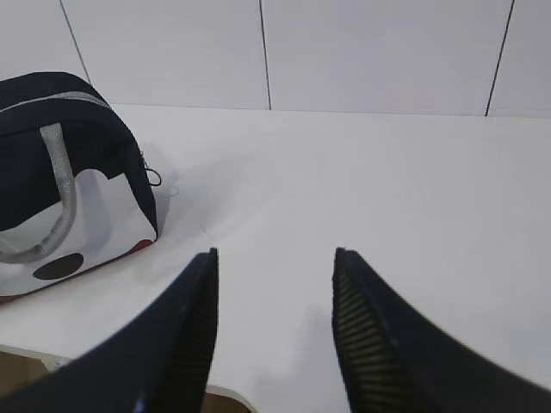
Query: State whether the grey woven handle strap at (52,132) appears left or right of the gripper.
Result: Left, that's it.
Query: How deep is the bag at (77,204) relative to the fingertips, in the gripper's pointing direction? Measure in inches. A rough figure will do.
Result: It's 13 in.
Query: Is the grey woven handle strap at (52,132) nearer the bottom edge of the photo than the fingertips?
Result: No.
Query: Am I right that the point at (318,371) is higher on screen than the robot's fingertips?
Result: No.
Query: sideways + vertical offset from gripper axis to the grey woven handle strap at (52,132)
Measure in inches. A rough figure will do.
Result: Move the gripper 8 in to the left and 2 in down.
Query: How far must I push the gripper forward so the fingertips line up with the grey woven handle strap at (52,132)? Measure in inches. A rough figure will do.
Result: 12 in more.
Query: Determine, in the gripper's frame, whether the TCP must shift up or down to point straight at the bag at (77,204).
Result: To aim directly at the bag at (77,204), the end effector must shift, in its own frame, down.
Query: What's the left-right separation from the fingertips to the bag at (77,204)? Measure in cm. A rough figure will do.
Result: About 21 cm to the left, I think.
